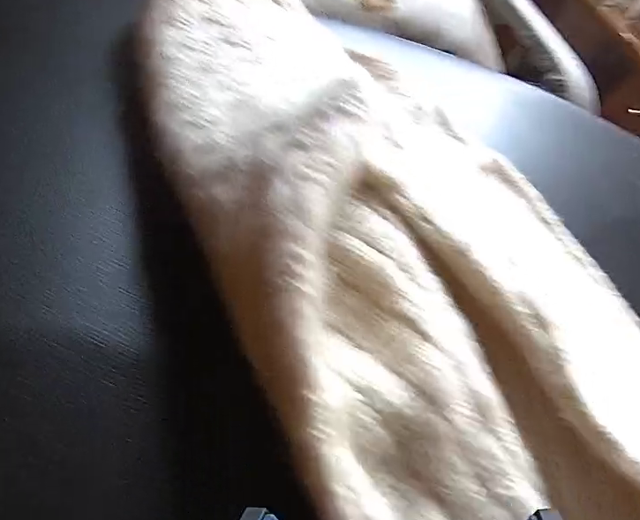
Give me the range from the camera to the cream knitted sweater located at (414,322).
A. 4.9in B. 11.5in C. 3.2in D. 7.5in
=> D
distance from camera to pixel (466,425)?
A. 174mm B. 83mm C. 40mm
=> A
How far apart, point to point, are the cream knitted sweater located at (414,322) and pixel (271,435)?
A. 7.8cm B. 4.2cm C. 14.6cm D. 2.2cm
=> A
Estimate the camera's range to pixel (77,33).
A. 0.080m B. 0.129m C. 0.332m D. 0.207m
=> C
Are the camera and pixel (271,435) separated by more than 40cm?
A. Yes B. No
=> B
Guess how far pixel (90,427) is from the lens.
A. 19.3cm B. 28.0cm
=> A
